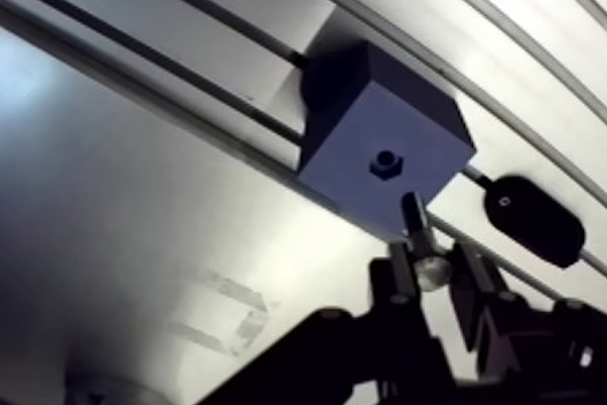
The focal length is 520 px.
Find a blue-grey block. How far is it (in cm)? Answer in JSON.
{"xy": [378, 110], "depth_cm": 27.1}
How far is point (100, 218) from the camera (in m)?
0.39
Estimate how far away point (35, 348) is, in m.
0.50
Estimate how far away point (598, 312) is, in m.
0.13
